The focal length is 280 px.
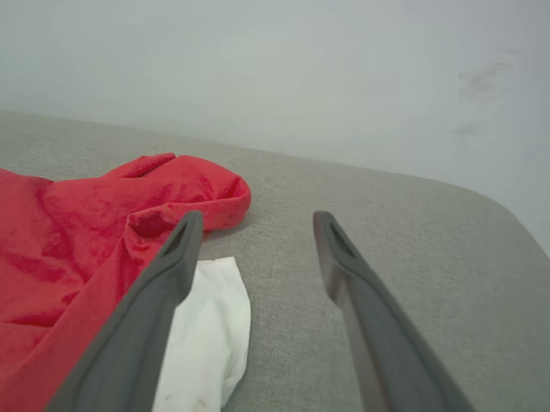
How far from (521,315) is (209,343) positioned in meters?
0.276

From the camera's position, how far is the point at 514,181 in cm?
62.3

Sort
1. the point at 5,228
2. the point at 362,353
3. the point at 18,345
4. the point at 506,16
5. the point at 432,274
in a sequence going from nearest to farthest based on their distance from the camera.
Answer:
the point at 362,353
the point at 18,345
the point at 5,228
the point at 432,274
the point at 506,16

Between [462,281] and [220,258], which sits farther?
[462,281]

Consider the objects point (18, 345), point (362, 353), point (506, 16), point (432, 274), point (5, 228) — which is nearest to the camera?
point (362, 353)

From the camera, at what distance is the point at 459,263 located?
0.971ft

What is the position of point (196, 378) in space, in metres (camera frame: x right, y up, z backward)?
(-0.048, -0.107, -0.168)

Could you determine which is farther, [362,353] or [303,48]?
[303,48]

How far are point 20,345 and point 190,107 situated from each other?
0.544 metres

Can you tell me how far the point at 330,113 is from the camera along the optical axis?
0.580 m

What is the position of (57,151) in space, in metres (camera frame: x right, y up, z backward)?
(-0.292, 0.073, -0.348)

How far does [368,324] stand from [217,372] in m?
0.138

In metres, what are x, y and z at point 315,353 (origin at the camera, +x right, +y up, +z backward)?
(0.029, -0.106, -0.203)

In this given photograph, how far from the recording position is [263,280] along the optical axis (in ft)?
0.785

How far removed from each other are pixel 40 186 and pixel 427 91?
2.011ft

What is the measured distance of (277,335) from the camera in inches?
8.17

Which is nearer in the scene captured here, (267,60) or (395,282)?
(395,282)

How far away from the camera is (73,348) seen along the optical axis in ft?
0.500

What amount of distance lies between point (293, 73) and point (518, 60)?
390mm

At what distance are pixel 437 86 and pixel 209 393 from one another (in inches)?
23.59

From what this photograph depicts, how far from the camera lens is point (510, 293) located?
0.905ft

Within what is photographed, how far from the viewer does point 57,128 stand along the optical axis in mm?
413

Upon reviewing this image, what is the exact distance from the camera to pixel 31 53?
1.862 feet
